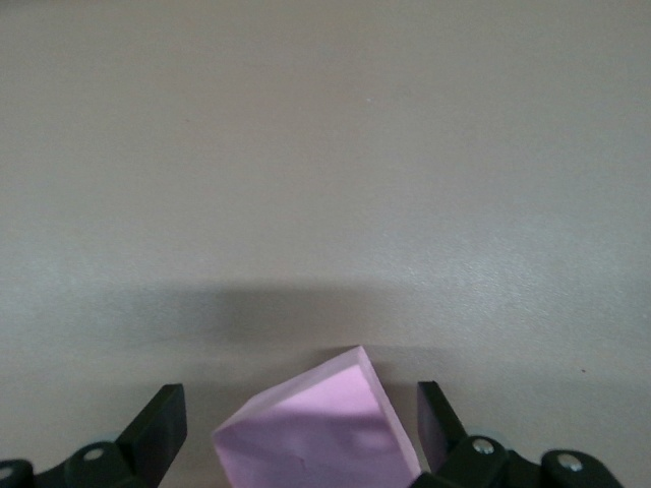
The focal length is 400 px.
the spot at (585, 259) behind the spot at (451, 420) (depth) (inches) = 3.1
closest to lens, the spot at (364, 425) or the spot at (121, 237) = spot at (364, 425)
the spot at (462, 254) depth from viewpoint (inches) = 8.0
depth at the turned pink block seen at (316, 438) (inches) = 5.7
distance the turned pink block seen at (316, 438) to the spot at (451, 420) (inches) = 2.1
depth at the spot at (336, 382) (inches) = 5.8
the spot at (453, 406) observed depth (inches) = 7.7
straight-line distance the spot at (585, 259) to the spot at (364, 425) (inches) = 5.6
